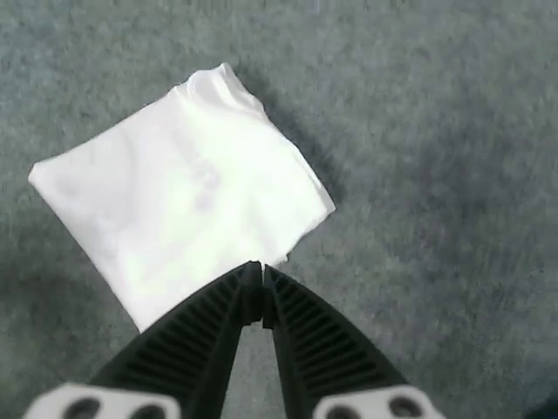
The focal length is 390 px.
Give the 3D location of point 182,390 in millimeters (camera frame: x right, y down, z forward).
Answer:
(-22, 37, 82)

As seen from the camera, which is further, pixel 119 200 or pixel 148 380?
pixel 119 200

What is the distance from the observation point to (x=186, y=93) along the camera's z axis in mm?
290

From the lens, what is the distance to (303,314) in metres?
0.11

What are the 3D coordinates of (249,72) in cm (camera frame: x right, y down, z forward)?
(-2.8, -10.3, 29.8)

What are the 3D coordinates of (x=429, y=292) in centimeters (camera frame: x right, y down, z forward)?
(10.5, 6.1, 29.0)

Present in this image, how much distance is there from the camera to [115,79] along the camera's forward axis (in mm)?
294

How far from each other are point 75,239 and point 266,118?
0.540ft

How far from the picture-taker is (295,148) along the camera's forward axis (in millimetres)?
285

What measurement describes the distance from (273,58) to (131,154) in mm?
128

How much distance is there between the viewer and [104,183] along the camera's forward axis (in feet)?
0.95

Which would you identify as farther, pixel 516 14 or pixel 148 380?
pixel 516 14

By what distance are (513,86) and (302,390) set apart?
1.006ft

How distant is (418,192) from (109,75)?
0.810 ft

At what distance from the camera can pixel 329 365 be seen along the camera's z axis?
89 millimetres

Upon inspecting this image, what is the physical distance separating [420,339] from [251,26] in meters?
0.27

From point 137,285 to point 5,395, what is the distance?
4.82 inches

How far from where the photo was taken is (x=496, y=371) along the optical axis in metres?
0.29

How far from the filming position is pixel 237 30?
299 millimetres

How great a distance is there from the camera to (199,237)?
288mm

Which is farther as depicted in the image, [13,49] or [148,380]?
[13,49]
